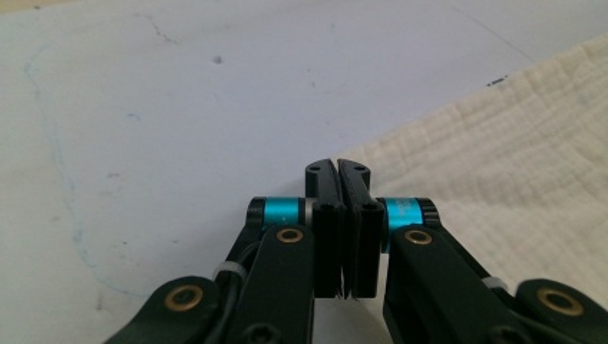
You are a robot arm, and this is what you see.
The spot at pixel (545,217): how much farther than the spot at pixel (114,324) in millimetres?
45 millimeters.
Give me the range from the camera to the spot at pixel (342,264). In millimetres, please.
85 millimeters.
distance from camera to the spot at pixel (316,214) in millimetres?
80 millimeters.
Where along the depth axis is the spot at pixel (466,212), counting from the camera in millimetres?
146 millimeters.
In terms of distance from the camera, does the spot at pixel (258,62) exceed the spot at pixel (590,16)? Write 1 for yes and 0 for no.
0
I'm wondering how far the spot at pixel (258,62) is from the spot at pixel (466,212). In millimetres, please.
141 millimeters.
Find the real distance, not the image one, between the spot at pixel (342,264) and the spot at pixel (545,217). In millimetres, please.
126 millimeters.
